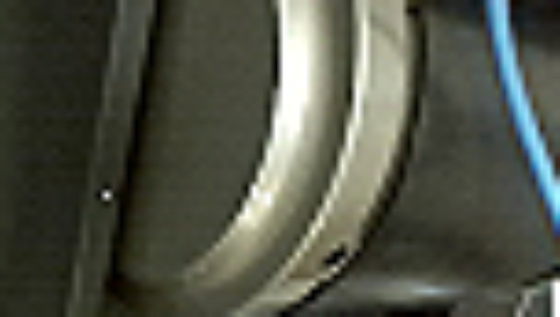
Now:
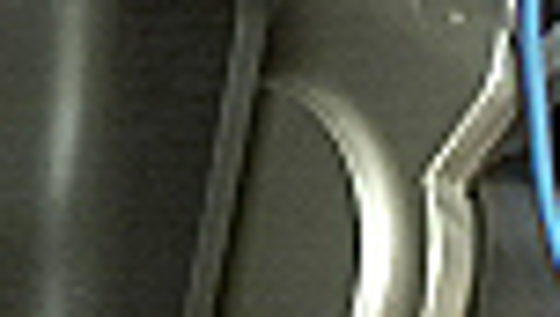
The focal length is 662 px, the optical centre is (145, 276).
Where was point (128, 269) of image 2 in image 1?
[31, 110]
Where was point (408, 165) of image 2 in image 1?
out of view
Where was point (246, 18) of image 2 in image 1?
out of view
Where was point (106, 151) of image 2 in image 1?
out of view
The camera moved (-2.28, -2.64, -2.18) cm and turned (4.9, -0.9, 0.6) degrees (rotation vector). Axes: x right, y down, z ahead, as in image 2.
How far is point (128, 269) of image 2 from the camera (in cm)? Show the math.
Same point in image 1: (31, 110)
Lens distortion: small
With the camera's turn undone = (31, 110) rotated by (-4.9, 0.9, -0.6) degrees = (42, 171)
Disparity in y = 171 - 269 = -98 px
Pixels from centre = 171 - 276 = -105 px
Depth = (focal length × move down - pixels from centre × move ahead) / disparity = (662 × (-2.64) - (-105) × (-2.18)) / (-98) = (-1747.68 - 228.9) / (-98) = -1976.58 / (-98) = 20.2 cm
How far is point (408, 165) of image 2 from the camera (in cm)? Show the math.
Same point in image 1: out of view, so can't triangulate
Estimated depth ≈ 15.8 cm
